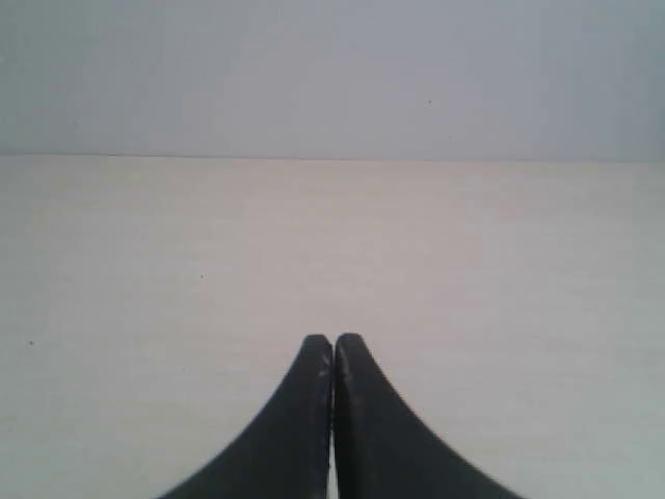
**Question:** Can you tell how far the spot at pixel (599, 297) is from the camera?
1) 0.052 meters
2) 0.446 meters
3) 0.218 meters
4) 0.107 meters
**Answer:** 2

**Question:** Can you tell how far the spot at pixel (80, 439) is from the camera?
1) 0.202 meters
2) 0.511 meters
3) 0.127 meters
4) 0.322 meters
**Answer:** 4

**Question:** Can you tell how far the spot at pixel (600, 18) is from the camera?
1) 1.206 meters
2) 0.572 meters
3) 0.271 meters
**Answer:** 2

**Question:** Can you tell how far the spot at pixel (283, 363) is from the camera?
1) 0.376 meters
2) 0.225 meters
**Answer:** 1

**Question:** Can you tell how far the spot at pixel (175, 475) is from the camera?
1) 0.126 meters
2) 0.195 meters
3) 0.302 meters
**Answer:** 3

